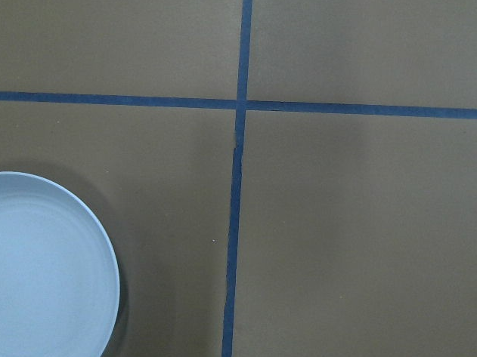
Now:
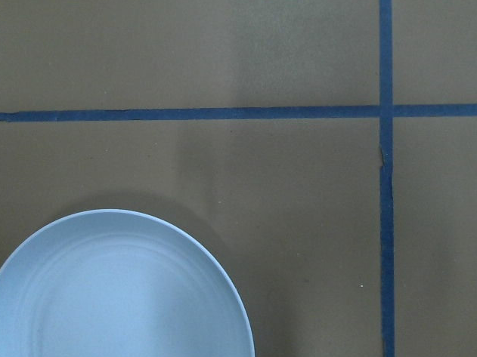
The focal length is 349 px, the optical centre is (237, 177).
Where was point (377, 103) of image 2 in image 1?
[235, 97]
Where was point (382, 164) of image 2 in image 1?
[235, 146]
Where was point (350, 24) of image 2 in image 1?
[218, 33]
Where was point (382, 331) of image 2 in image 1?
[227, 276]
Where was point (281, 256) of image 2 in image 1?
[154, 216]
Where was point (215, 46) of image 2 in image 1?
[111, 44]
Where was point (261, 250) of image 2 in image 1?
[138, 211]
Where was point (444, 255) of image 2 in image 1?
[276, 218]
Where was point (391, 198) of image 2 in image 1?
[240, 173]
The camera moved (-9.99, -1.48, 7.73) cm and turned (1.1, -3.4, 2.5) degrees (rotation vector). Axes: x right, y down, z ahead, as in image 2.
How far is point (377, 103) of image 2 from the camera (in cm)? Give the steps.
In image 1: (235, 97)
Lens distortion: small
Without the rotation = (235, 97) rotated by (-1.1, 3.4, -2.5) degrees = (252, 104)
Parallax in x = 252 − 377 = -125 px
Pixels from centre = 252 − 237 = 15 px
Depth = (focal length × move right − pixels from centre × move ahead) / parallax = (349 × (-9.99) − 15 × 7.73) / (-125) = (-3486.51 − 115.95) / (-125) = -3602.46 / (-125) = 28.8 cm
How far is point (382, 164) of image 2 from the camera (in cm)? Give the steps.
In image 1: (235, 146)
Lens distortion: small
Without the rotation = (235, 146) rotated by (-1.1, 3.4, -2.5) degrees = (255, 152)
Parallax in x = 255 − 382 = -127 px
Pixels from centre = 255 − 237 = 18 px
Depth = (focal length × move right − pixels from centre × move ahead) / parallax = (349 × (-9.99) − 18 × 7.73) / (-127) = (-3486.51 − 139.14) / (-127) = -3625.65 / (-127) = 28.5 cm
